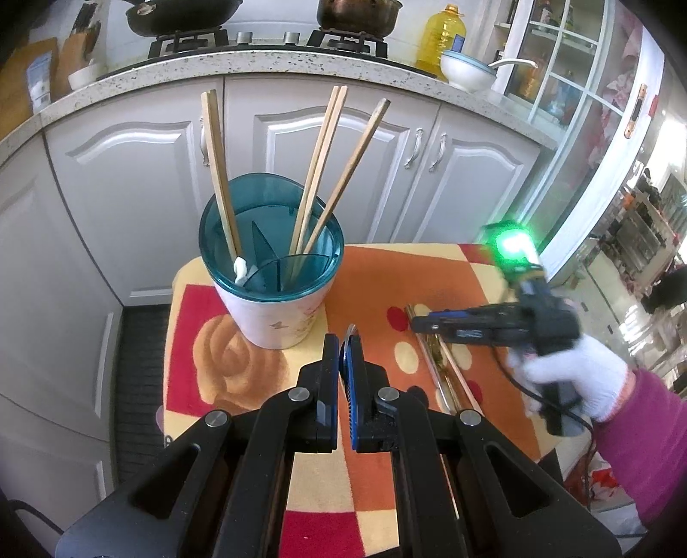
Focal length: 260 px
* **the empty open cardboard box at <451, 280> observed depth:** No empty open cardboard box visible
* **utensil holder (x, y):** <270, 274>
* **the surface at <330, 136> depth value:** 0.20 m
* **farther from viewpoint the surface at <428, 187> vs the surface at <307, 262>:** The surface at <428, 187>
